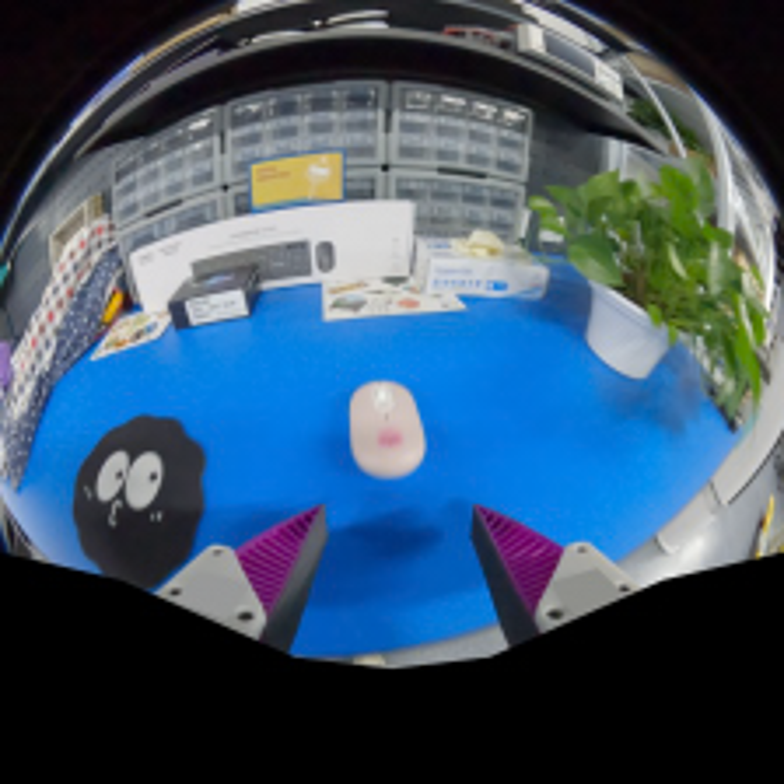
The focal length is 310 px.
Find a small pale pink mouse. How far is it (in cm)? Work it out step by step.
Position in the image: (386, 435)
Endpoints: (351, 430), (421, 430)
Apparent span = 421 - 351 = 70 px
Actual span ≈ 5.5 cm
Depth = focal length · actual span / apparent span = 310 · 5.5 / 70 = 24.4 cm
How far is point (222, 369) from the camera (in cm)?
33.4
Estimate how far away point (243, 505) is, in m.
0.212
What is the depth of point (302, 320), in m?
0.413
